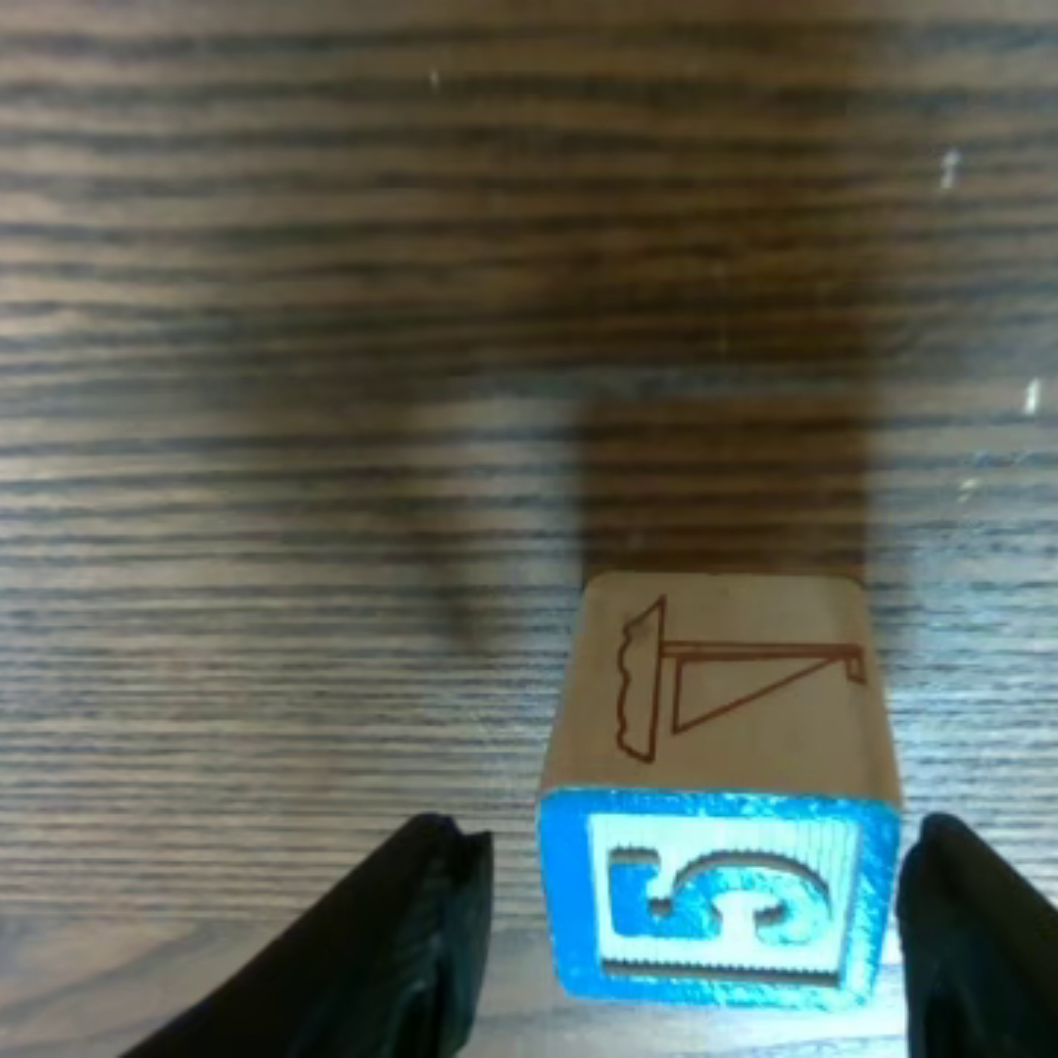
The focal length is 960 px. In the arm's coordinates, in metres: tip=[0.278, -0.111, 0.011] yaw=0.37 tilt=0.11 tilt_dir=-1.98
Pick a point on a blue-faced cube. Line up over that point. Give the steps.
Blue-faced cube: at (721, 783)
Where the gripper would land: (652, 868)
Gap right in the image ~ 0.006 m
Gap up in the image ~ 0.020 m
Image right, in the arm's axes = (cos(yaw), sin(yaw)) = (cos(0.37), sin(0.37)) = (0.932, 0.362)
Image up, in the arm's axes = (-sin(yaw), cos(yaw)) = (-0.362, 0.932)
Move = gap right * image right + gap up * image up = 0.006 * (0.932, 0.362) + 0.020 * (-0.362, 0.932) = (-0.002, 0.021) m
New position = tip + move = (0.278, -0.111) + (-0.002, 0.021) = (0.276, -0.090) m
Distance to move = sqrt((-0.002)**2 + 0.021**2) = 0.021 m
Already lined up (within 0.02 m)? 0.021 >= 0.02, so no
